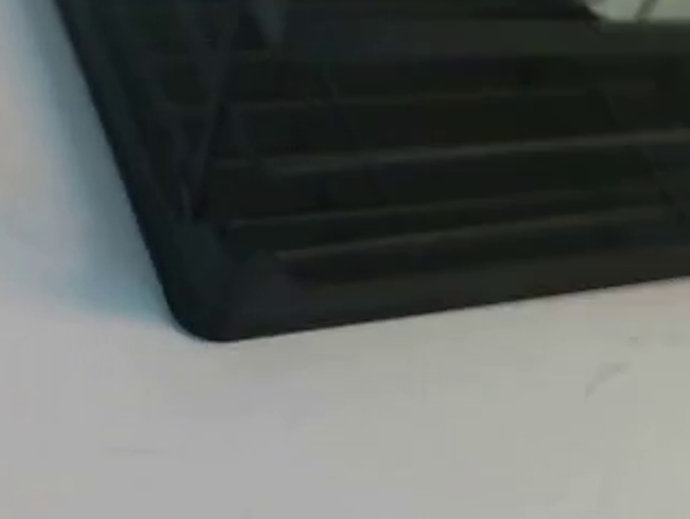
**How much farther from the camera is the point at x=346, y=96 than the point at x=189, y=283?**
About 8.4 cm

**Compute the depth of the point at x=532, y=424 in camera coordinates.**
About 45.5 cm

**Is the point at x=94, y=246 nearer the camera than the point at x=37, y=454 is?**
No

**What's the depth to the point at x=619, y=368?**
About 48.1 cm

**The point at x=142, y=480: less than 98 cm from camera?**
Yes

